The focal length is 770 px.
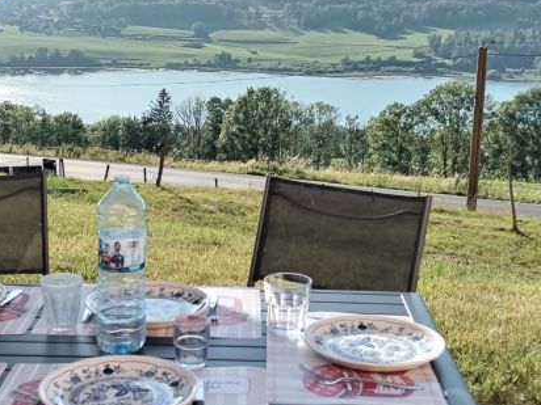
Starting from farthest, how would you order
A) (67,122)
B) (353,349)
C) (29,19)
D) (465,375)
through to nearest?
(67,122) > (29,19) > (465,375) > (353,349)

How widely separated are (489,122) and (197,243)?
33.2 m

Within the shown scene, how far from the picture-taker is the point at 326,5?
120ft

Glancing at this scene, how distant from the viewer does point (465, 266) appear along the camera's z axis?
21.3 feet

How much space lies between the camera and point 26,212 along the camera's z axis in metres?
2.34

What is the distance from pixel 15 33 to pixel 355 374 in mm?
29640

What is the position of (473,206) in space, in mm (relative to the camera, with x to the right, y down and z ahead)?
(3072, 54, 12023)

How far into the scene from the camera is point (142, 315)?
154cm

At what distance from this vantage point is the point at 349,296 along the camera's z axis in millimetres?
1892

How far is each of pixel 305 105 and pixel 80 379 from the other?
125 feet

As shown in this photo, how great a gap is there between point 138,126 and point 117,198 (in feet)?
102

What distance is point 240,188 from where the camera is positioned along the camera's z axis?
51.7 ft

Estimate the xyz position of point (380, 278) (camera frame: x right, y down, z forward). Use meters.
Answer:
(0.31, 0.21, 2.22)

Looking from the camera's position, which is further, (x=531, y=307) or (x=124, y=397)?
(x=531, y=307)

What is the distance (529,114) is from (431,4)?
6997mm

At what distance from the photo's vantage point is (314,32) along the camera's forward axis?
38745 mm

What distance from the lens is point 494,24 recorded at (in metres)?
31.5

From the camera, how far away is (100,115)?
31813mm

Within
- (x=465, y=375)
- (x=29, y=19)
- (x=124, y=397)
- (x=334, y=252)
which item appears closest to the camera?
(x=124, y=397)

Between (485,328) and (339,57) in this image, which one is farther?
(339,57)

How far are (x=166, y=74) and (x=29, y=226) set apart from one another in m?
35.3

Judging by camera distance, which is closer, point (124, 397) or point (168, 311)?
point (124, 397)

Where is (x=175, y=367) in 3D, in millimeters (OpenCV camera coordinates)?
(-167, 290, 1357)
